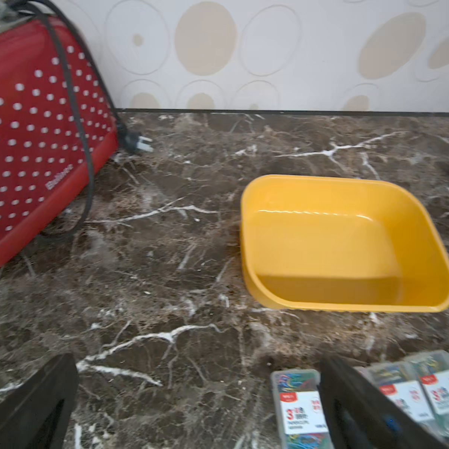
Q1. Is the gap between the fingertips and the shallow yellow plastic tub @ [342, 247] smaller than 70 centimeters?
A1. Yes

